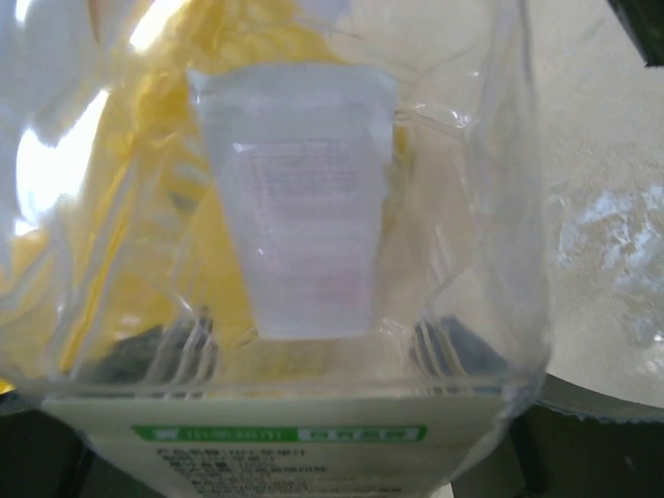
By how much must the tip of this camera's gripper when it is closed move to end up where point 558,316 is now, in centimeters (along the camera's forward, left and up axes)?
(11.5, -15.3, -1.8)

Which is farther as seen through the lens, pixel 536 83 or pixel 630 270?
pixel 536 83

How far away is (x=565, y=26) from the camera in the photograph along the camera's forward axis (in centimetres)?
31.9

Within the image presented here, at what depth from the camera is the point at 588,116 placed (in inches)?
11.28

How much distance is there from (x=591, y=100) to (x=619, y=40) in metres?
0.04

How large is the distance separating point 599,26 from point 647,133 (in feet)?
0.34

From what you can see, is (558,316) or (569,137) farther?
(569,137)

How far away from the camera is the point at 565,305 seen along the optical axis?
26.2cm

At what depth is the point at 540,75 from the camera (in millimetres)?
323

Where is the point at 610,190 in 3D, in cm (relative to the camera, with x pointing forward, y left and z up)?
(26.3, -17.9, 4.1)

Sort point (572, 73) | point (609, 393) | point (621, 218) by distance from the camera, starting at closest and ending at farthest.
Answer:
point (609, 393) → point (621, 218) → point (572, 73)

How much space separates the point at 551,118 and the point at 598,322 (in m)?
0.16

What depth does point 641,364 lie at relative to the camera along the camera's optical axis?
226mm

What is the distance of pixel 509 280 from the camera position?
23.6cm

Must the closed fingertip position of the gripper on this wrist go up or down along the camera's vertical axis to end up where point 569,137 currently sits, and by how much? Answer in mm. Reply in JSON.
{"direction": "up", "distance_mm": 108}

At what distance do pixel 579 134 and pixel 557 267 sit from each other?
9.9 centimetres

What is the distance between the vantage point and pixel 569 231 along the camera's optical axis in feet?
0.90

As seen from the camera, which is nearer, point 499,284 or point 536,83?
point 499,284

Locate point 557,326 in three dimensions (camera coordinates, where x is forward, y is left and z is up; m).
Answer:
(0.262, -0.143, -0.048)

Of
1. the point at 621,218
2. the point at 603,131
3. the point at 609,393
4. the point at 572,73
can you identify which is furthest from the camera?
the point at 572,73

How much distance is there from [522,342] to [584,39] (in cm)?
24.2

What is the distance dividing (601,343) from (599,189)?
102 mm

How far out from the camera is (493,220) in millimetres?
247

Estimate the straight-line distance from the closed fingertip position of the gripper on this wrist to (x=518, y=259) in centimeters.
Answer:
14.9

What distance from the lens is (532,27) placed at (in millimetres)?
340

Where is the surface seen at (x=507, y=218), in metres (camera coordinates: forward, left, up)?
(0.248, -0.104, 0.021)
